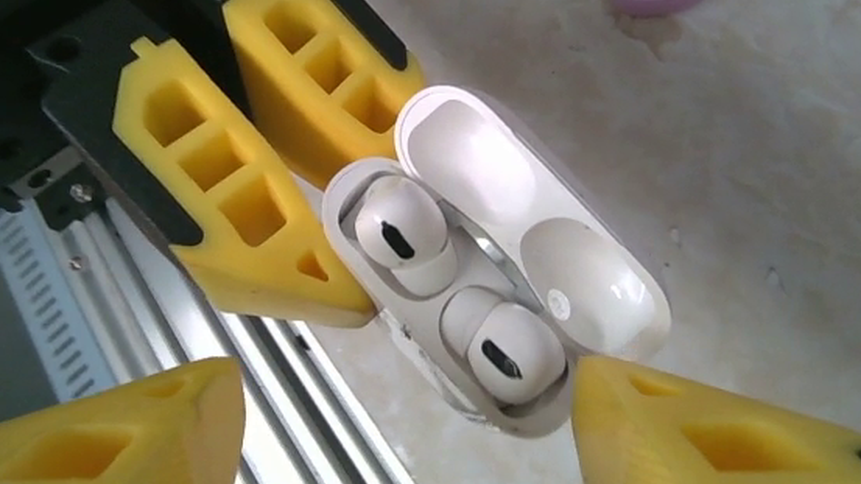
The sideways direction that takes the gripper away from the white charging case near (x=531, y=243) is left.
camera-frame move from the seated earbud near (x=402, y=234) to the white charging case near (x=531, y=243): 2.2 centimetres to the right, 0.2 centimetres down and 0.4 centimetres forward
